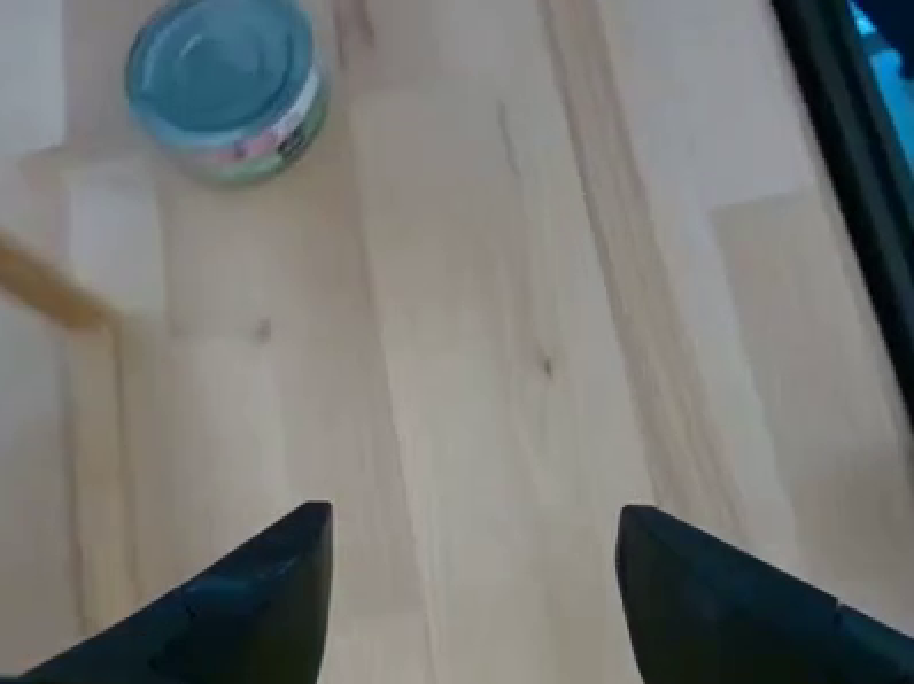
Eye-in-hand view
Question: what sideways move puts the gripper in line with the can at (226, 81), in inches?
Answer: 3.2 inches left

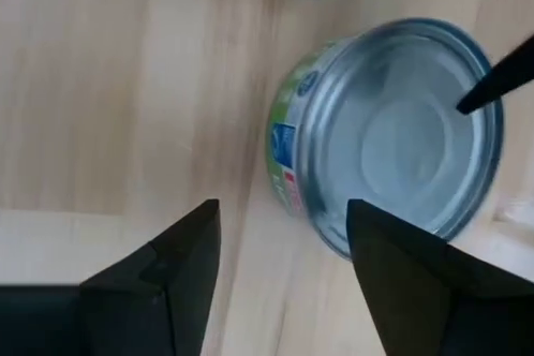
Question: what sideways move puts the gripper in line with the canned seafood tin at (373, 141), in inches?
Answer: 1.2 inches right

